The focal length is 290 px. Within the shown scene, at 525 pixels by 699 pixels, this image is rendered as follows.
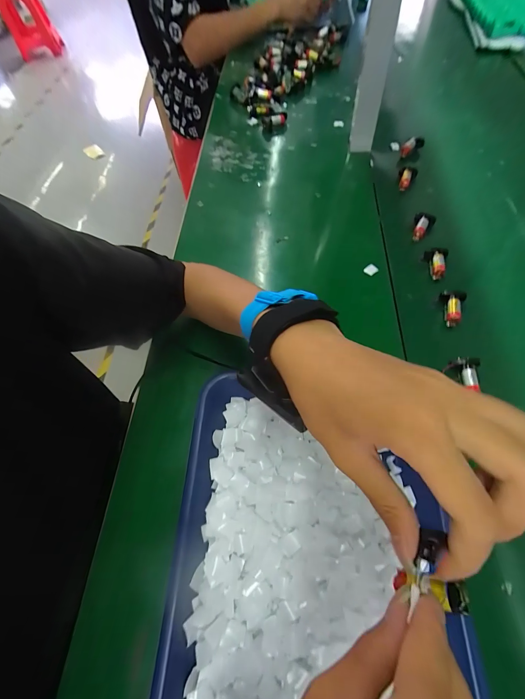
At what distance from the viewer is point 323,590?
23.7 cm

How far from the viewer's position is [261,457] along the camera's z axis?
0.981ft

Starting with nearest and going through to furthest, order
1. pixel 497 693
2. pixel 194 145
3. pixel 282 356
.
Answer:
pixel 282 356 < pixel 497 693 < pixel 194 145

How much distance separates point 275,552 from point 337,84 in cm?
97.7

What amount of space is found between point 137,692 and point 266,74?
1.110 m

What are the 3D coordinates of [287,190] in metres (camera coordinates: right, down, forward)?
(0.048, -0.295, 0.551)

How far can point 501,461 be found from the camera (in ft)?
0.391

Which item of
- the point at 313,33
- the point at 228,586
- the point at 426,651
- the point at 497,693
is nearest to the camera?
the point at 426,651

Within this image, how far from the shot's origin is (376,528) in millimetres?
266

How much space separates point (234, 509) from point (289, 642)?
0.368 feet

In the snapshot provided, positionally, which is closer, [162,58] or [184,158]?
[162,58]

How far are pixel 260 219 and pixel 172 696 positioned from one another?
57.5 cm

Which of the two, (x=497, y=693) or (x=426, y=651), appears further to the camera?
(x=497, y=693)

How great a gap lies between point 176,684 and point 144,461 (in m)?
0.227

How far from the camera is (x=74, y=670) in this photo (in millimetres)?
267

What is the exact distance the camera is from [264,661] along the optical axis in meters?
0.221

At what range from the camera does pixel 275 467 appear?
298mm

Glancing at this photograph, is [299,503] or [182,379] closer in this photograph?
[299,503]

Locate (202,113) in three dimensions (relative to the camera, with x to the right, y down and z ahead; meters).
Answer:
(-0.194, -0.776, 0.999)

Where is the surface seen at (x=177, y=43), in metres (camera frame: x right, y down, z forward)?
(-0.231, -0.839, 0.847)

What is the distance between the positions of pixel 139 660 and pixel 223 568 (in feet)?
0.503

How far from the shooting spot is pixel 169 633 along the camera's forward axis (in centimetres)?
22.6

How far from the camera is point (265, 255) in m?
0.471
